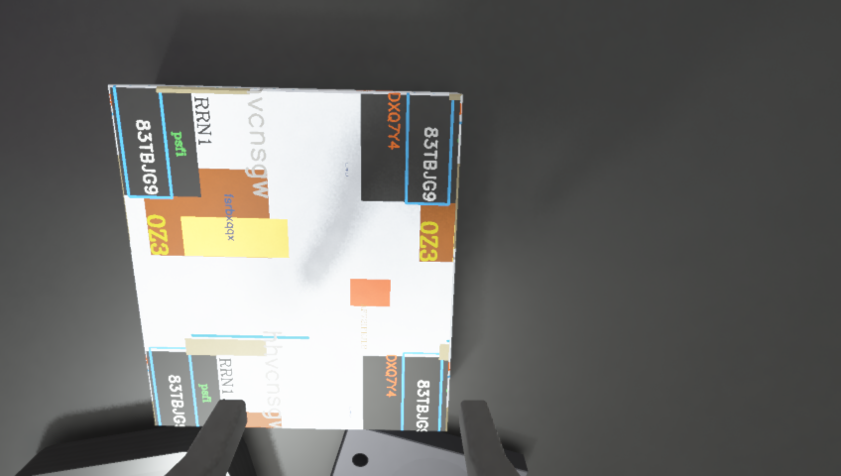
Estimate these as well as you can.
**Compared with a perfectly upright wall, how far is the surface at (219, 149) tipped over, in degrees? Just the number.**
90

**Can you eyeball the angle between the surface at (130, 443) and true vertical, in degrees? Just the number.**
0

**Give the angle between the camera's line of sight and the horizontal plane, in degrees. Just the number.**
73

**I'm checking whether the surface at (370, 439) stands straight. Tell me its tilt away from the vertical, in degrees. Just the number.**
90

